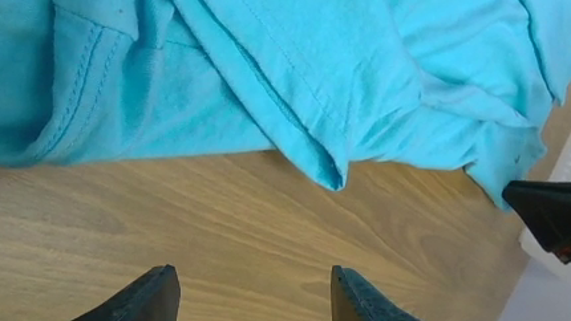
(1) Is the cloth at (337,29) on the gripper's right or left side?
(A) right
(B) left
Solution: A
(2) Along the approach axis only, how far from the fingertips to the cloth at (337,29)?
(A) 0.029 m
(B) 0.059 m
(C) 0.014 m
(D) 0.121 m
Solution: D
